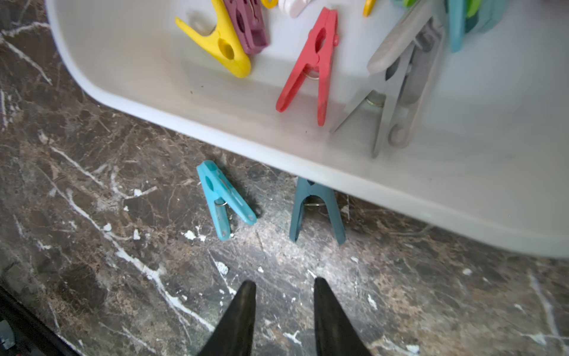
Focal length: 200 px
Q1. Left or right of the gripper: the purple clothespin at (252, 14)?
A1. I'd say left.

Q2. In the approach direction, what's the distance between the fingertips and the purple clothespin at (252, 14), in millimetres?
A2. Something like 81 mm.

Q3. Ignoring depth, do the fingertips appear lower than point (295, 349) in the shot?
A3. No.

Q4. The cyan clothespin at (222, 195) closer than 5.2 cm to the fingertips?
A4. No.

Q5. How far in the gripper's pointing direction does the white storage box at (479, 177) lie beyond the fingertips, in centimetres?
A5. About 2.2 cm, forward only.

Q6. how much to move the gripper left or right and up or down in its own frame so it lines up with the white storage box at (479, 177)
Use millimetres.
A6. You'd move 92 mm right and 46 mm up.

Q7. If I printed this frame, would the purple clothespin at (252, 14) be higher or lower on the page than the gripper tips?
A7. The purple clothespin at (252, 14) is higher in the frame.

